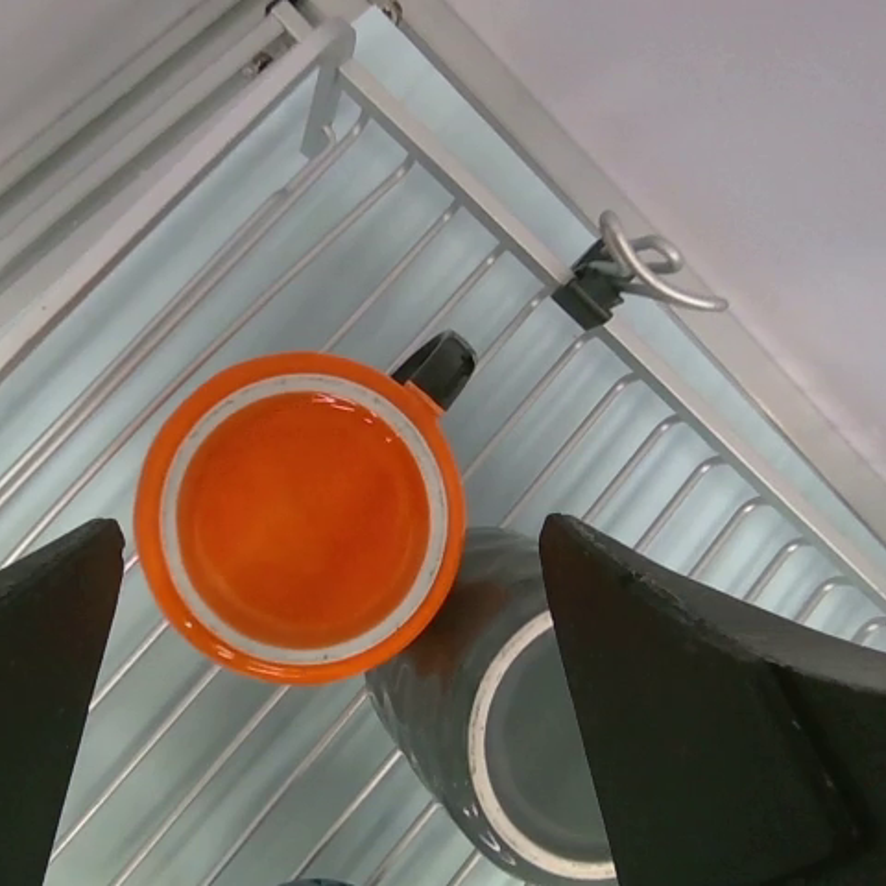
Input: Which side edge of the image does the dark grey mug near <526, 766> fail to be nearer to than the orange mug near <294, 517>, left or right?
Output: Left.
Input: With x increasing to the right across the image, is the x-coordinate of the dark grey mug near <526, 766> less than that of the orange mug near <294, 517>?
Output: No.
